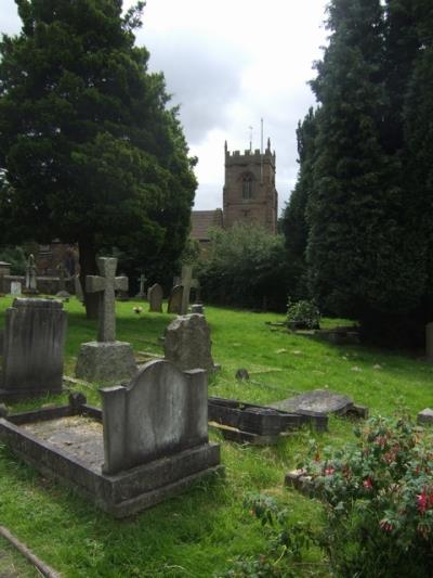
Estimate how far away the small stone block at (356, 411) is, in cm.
707.8
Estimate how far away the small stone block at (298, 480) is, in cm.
425.4
